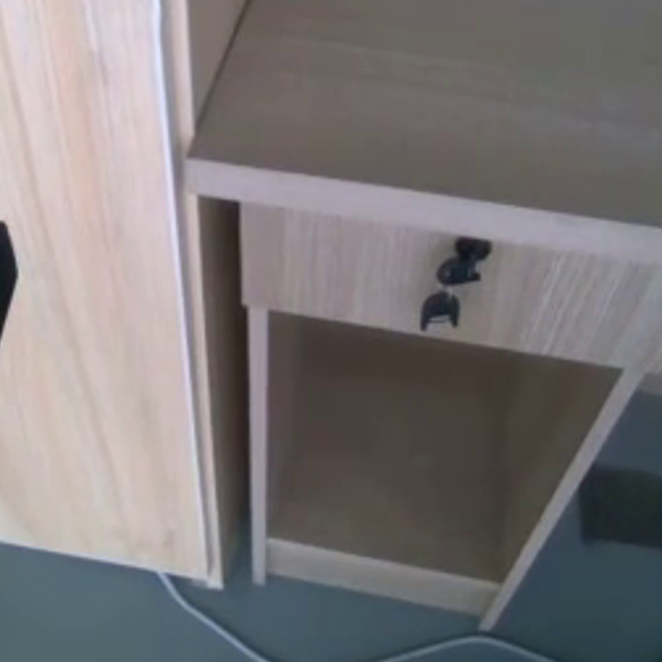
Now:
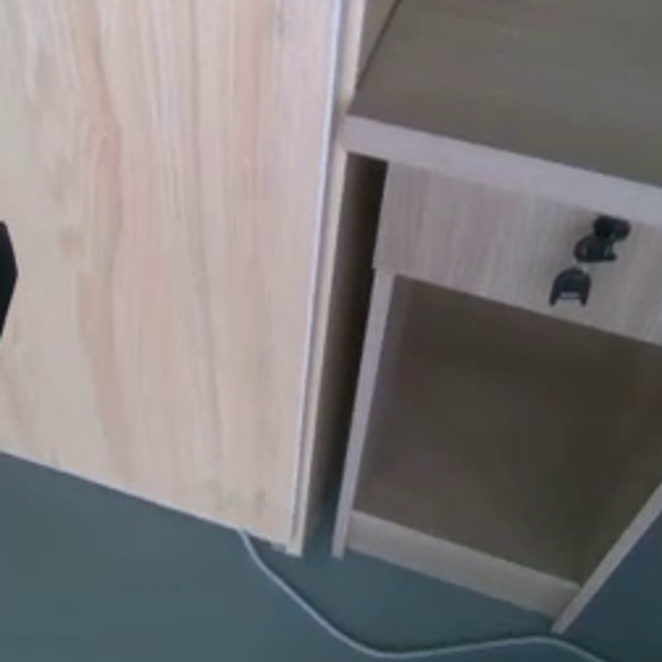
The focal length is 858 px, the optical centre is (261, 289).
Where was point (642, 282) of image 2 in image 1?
[511, 298]
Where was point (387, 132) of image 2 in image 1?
[234, 173]
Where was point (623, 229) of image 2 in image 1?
[484, 249]
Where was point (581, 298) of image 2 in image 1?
[452, 319]
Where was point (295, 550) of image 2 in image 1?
[216, 583]
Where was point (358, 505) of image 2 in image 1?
[272, 533]
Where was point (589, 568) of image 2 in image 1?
[508, 566]
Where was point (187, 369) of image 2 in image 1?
[72, 422]
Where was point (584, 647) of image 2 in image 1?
[512, 641]
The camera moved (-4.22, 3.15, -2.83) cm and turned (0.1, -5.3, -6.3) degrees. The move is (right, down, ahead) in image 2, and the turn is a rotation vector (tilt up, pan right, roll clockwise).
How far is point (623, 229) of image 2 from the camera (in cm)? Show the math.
In image 1: (484, 249)
Lens distortion: small
With the camera's turn undone = (484, 249) rotated by (-0.1, 5.3, 6.3) degrees = (574, 279)
Parallax in y = 279 - 229 = 50 px
Pixels from centre = 279 - 289 = -10 px
Depth = (focal length · move down - pixels from centre · move ahead) / parallax = (858 · 3.15 - (-10) · (-2.83)) / 50 = (2702.7 - 28.3) / 50 = 2674.4 / 50 = 53.5 cm
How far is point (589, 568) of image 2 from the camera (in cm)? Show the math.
In image 1: (508, 566)
Lens distortion: small
With the camera's turn undone = (508, 566) rotated by (-0.1, 5.3, 6.3) degrees = (563, 607)
Parallax in y = 607 - 568 = 39 px
Pixels from centre = 607 - 289 = 318 px
Depth = (focal length · move down - pixels from centre · move ahead) / parallax = (858 · 3.15 - 318 · (-2.83)) / 39 = (2702.7 - (-899.94)) / 39 = 3602.64 / 39 = 92.4 cm
